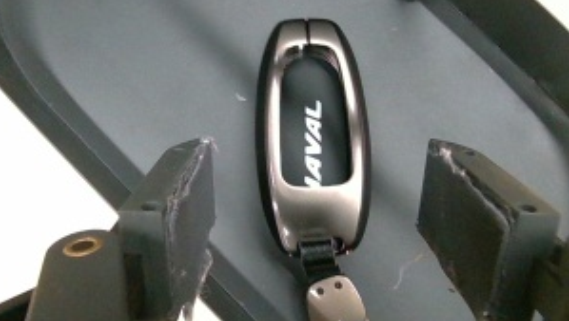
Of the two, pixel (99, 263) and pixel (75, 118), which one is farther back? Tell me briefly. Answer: Pixel (75, 118) is the farther one.
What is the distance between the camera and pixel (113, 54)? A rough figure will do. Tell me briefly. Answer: Around 165mm.
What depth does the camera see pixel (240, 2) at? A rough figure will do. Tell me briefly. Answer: 170mm.
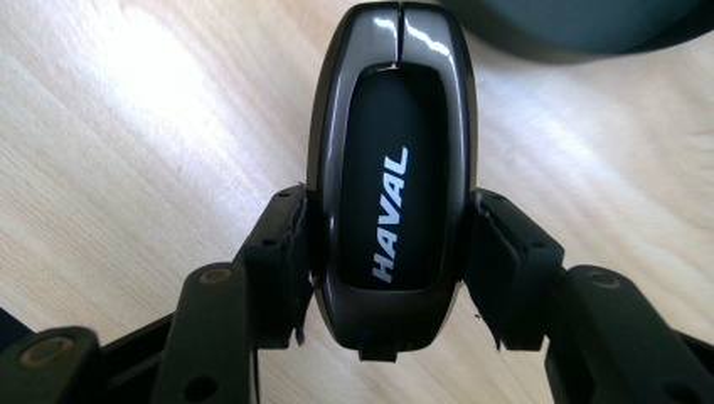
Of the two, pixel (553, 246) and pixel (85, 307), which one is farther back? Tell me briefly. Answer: Pixel (85, 307) is the farther one.
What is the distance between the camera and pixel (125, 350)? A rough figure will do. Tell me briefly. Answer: Around 64mm.
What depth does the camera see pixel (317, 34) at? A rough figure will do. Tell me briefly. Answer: 145mm.
